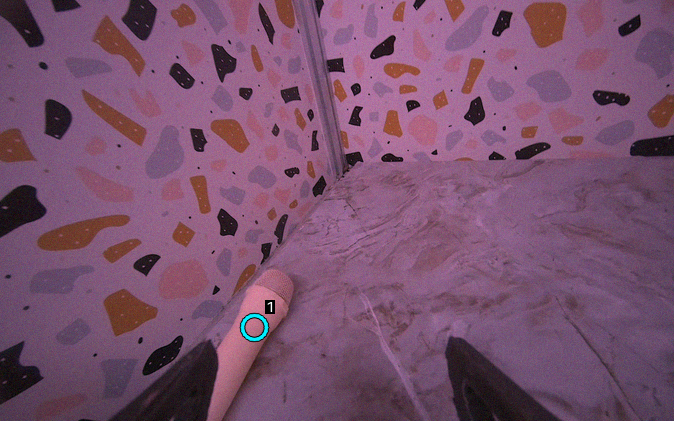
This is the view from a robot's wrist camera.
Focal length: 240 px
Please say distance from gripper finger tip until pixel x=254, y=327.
6.2 inches.

